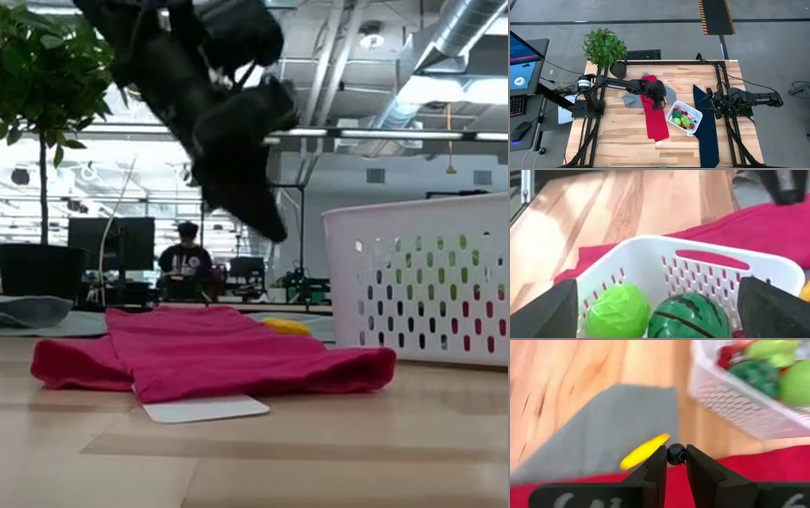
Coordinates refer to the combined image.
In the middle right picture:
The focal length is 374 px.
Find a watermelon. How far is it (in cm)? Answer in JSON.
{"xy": [689, 335], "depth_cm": 25.3}
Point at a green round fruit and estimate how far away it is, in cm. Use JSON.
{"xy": [617, 314], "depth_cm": 26.5}
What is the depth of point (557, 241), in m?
0.543
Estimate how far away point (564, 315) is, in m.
0.088
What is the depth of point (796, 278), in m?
0.240
